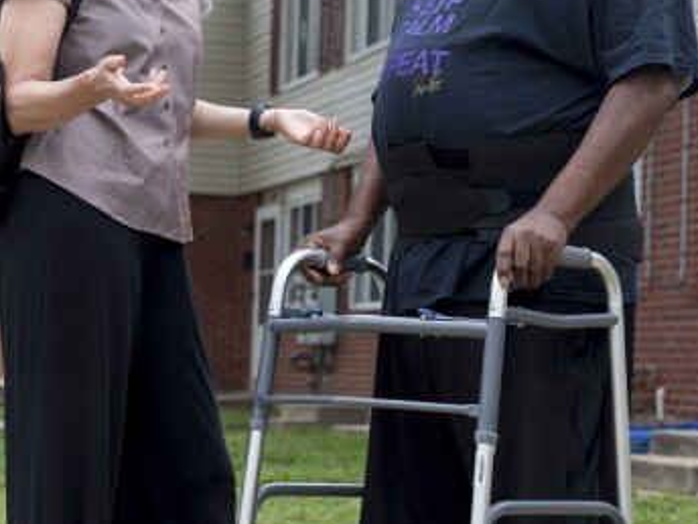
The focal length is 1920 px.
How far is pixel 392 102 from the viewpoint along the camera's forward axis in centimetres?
346

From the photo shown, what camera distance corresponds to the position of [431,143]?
3.37 metres

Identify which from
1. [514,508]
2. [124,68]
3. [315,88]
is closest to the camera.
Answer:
[514,508]

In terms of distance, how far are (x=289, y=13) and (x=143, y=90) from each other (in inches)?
790

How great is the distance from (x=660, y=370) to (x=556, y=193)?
35.4 ft

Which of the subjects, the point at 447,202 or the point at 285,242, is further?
the point at 285,242

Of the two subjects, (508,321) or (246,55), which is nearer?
(508,321)

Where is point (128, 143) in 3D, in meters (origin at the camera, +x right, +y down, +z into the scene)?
(-0.41, -0.22, 3.59)

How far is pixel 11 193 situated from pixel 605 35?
114cm

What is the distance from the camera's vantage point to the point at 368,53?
20060 millimetres

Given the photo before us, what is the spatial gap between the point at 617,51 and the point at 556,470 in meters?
0.69

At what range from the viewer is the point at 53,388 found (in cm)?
353

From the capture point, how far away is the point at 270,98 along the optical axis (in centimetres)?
2327

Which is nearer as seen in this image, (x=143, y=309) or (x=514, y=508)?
(x=514, y=508)

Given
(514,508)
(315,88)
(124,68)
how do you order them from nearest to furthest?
(514,508) < (124,68) < (315,88)

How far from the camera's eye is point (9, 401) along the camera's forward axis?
359cm

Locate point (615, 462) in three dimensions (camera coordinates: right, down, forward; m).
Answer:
(0.44, 0.33, 3.25)

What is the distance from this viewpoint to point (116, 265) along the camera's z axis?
3562mm

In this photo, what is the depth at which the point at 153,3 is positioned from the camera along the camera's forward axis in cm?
368

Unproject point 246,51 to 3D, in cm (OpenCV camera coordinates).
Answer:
(-131, -269, 2457)

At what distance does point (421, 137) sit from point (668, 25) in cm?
48

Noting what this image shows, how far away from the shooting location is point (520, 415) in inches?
127

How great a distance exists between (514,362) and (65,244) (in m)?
0.88
